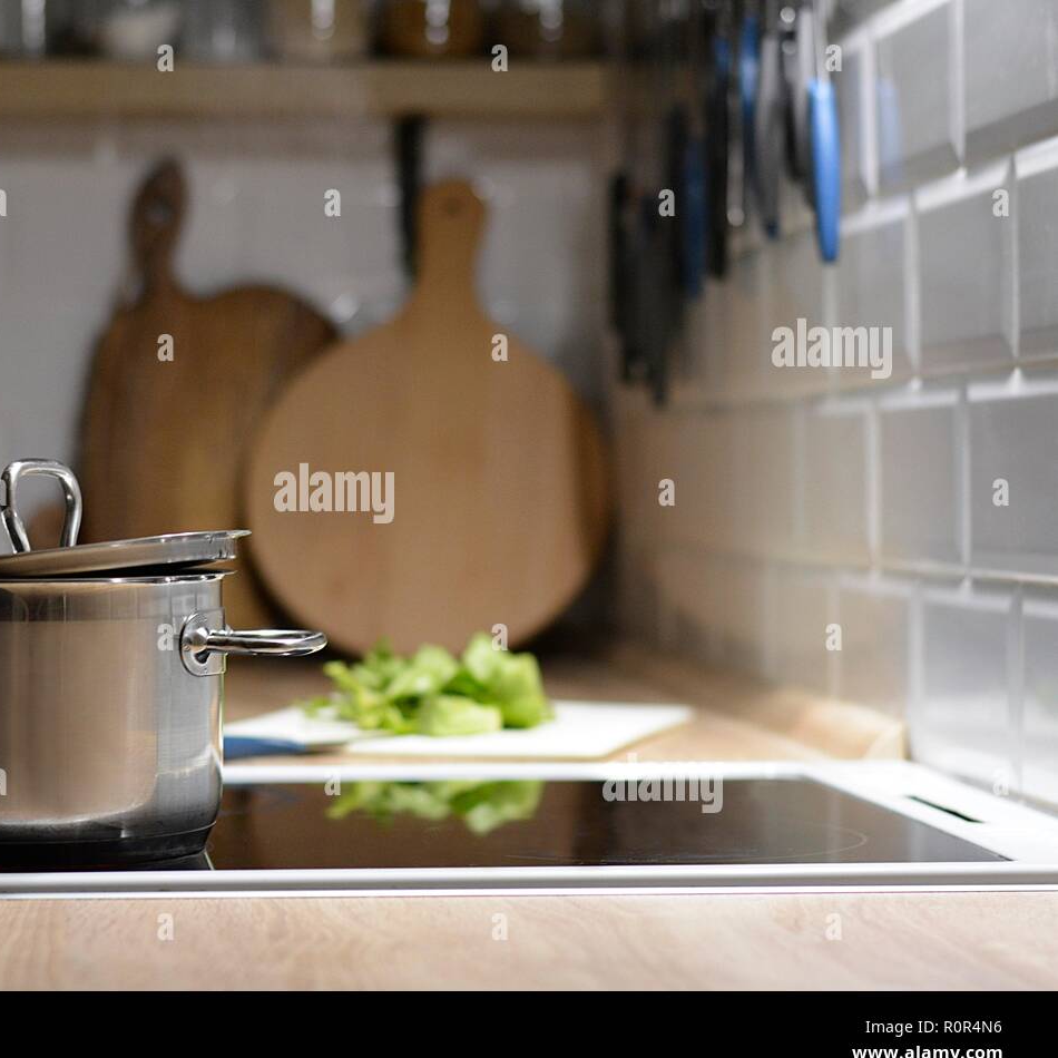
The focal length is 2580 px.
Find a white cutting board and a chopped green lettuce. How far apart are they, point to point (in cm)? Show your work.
White cutting board: at (489, 744), depth ~ 179.8 cm
Chopped green lettuce: at (437, 691), depth ~ 187.8 cm
Offset in the image plane ~ 4.7 cm
Depth offset = 187.8 - 179.8 = 8.0 cm
Total distance = sqrt(offset in the image plane**2 + depth offset**2) = sqrt(4.7**2 + 8.0**2) = 9.3 cm
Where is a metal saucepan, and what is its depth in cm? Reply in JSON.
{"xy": [31, 708], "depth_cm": 129.0}
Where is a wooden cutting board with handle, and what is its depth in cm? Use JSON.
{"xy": [440, 459], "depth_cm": 229.4}
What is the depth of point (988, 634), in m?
1.609
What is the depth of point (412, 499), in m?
2.287
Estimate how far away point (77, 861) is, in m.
1.323
